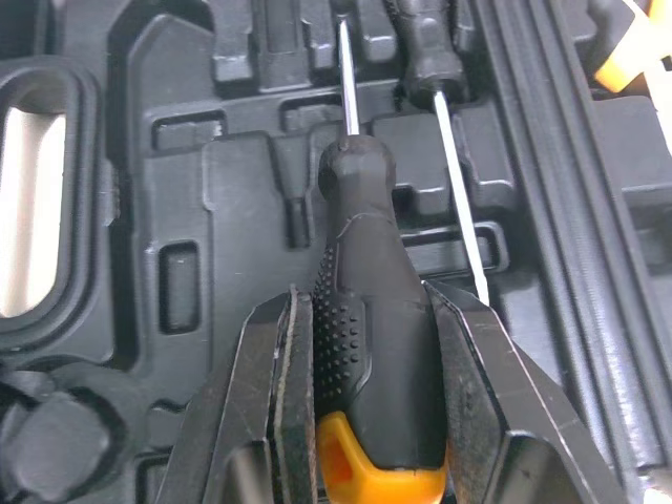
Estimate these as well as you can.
1. What depth would a depth sensor at the camera report for pixel <646, 181> (cm)? Format: JSON
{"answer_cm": 11.9}
2. camera to pixel <326, 317> distance pls
Measure in cm. Format: JSON
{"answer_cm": 8.3}
3. the depth at pixel <668, 223> (cm)? Format: JSON
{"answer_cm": 12.2}
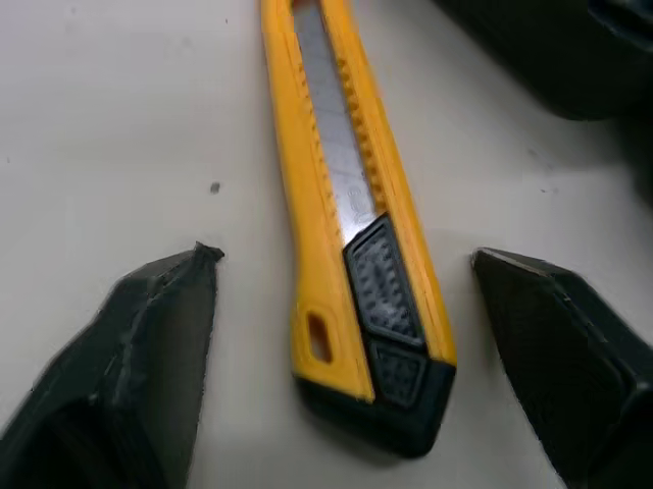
4. What depth would a depth sensor at the camera report for pixel <234, 248> (cm)? Format: JSON
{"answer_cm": 10.3}
5. camera to pixel <547, 323> distance pls
Measure in cm. Format: JSON
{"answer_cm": 7.1}
6. the depth at pixel <381, 259> (cm)? Format: JSON
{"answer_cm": 8.8}
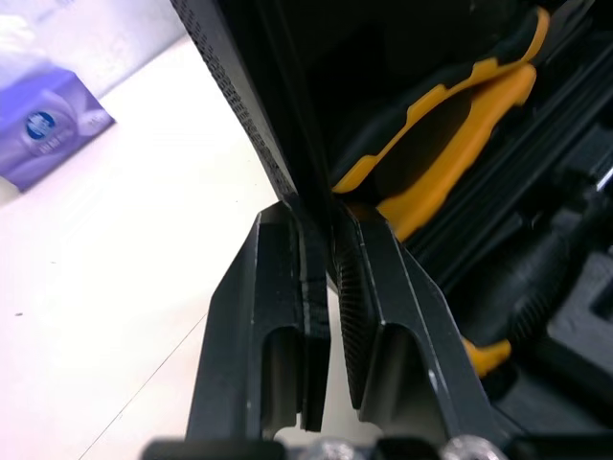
7. What depth would a depth sensor at the camera report for pixel <338, 238> (cm)? Format: JSON
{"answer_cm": 8.0}
8. camera to pixel <421, 305> distance pls
Measure in cm. Format: JSON
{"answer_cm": 6.1}
9. the depth at pixel <432, 68> (cm)? Format: JSON
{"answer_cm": 8.8}
